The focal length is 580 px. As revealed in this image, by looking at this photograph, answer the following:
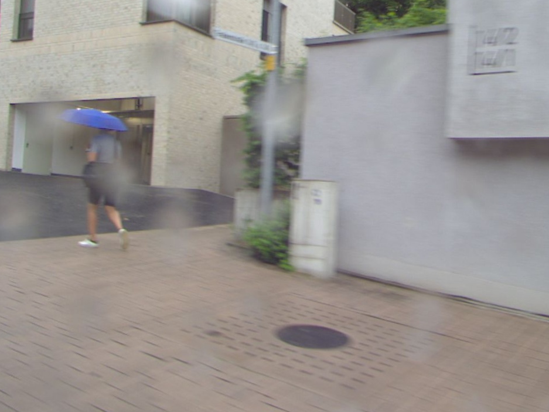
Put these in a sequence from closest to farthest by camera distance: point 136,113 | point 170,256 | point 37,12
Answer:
point 170,256 < point 37,12 < point 136,113

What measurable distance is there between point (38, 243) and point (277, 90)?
3841mm

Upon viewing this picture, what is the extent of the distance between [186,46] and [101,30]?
3208 mm

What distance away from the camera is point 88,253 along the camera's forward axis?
7.75 metres

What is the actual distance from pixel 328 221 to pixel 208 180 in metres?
11.9

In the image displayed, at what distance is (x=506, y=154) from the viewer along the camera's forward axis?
6588mm

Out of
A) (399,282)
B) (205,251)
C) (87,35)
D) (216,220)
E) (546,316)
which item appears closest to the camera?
(546,316)

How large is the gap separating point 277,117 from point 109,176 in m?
2.49

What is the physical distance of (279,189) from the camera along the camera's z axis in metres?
8.60

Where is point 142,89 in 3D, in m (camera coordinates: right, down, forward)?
(-3.98, -3.41, 17.84)

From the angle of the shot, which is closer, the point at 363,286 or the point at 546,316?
the point at 546,316

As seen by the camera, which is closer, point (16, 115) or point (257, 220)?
point (257, 220)

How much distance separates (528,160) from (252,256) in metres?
3.85

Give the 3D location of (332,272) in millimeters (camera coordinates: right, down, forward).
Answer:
(760, 828, 7449)

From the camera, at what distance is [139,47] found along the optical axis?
17.9 m

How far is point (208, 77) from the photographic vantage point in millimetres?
18625

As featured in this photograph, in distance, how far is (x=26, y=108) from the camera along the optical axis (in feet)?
71.3

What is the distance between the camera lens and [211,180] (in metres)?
19.0

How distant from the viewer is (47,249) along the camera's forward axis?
789cm

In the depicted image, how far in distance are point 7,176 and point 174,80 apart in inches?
233

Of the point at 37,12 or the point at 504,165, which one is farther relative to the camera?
the point at 37,12

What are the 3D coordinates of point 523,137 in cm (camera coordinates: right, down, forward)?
(277, -73, 619)

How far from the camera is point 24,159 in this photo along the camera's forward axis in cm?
2183
